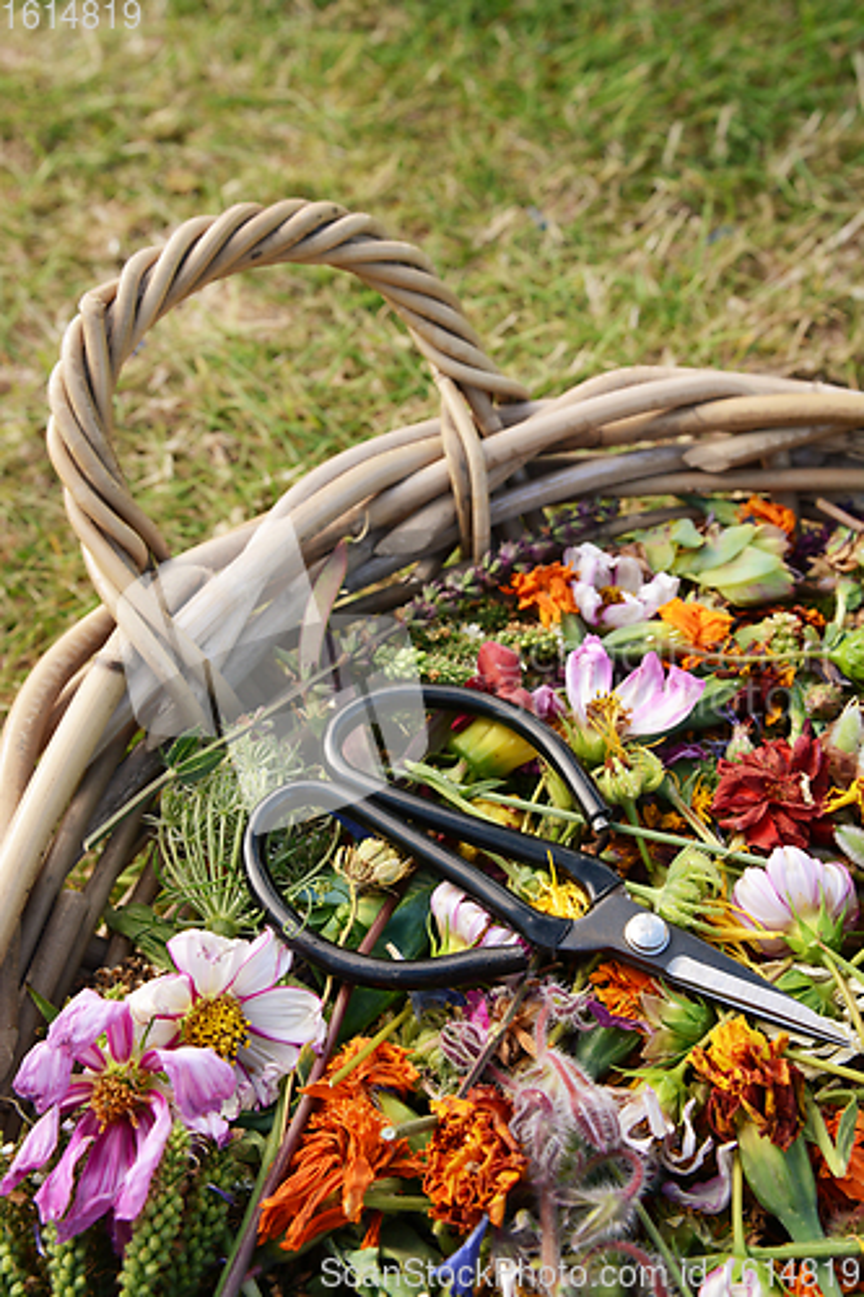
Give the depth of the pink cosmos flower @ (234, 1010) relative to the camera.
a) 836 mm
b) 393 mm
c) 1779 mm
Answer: b
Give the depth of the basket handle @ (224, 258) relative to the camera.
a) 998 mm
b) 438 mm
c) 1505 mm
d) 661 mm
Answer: b
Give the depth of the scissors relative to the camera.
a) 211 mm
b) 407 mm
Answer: b
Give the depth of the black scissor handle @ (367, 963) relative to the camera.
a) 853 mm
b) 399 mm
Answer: b
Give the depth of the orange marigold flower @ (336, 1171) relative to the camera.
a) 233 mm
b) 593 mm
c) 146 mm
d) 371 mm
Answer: d
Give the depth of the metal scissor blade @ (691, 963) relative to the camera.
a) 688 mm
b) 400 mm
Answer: b
